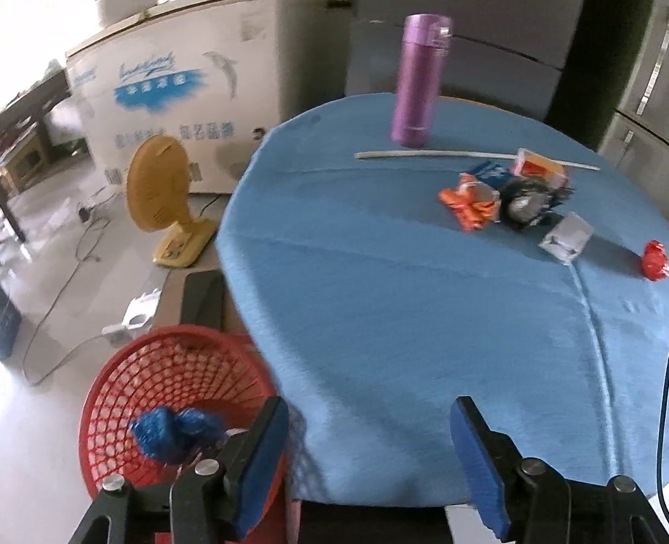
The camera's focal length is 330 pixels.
Going by depth from the camera, is the surface at (392,455) the nearer one relative to the surface at (493,119)?
Answer:
yes
Is the surface at (379,529) less than 10 cm away from where the picture was taken?
Answer:
no
The surface at (160,147) or the surface at (363,493): which one is nearer the camera?
Answer:
surface at (363,493)
Range to the surface at (230,75) in centimeters? Number only.
Answer:
93
